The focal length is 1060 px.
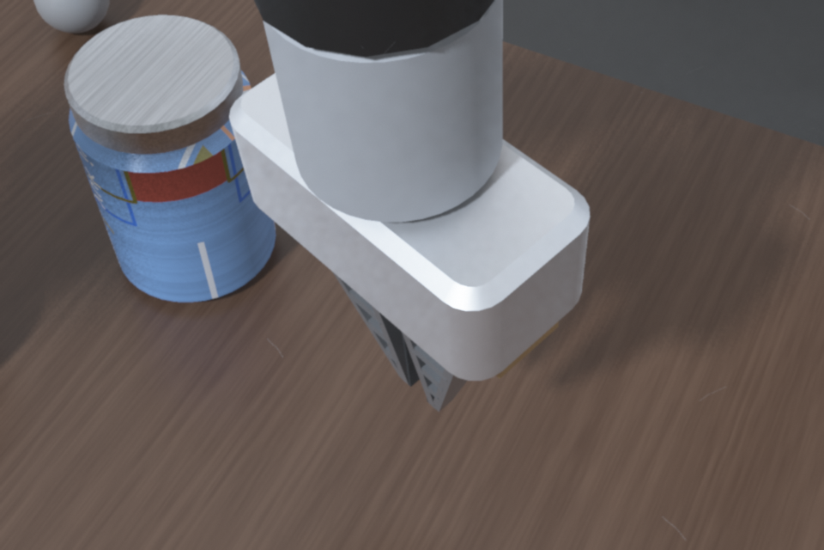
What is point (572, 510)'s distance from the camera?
41.1cm

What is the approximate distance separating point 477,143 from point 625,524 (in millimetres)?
227

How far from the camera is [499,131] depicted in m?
0.24

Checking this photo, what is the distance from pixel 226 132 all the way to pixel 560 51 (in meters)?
1.23

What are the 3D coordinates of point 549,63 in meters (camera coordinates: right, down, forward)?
(0.074, -0.114, 0.569)

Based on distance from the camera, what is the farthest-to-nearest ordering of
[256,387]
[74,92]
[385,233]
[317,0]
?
[256,387], [74,92], [385,233], [317,0]

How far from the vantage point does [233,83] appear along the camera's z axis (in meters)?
0.40

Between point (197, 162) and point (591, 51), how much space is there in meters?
1.25

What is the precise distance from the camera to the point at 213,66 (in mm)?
407

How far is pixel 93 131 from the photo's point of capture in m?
0.40

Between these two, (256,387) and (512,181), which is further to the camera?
(256,387)

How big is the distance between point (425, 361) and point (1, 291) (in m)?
0.26

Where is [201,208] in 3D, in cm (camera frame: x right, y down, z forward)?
(-8.4, -2.7, 42.2)

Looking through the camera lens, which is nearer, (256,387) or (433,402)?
(433,402)

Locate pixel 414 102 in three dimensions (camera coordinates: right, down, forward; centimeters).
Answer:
(0.0, -3.4, 21.0)

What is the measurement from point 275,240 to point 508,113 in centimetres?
14.4

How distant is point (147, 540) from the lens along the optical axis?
1.328ft

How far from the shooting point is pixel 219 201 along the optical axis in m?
0.42

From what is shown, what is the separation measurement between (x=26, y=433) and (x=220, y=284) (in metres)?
0.10

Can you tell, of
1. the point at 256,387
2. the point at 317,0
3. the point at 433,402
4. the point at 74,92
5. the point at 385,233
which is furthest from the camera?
the point at 256,387

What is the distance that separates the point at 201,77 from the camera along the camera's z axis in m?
0.40

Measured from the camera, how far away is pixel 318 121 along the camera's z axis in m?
0.22

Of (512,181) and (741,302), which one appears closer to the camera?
(512,181)
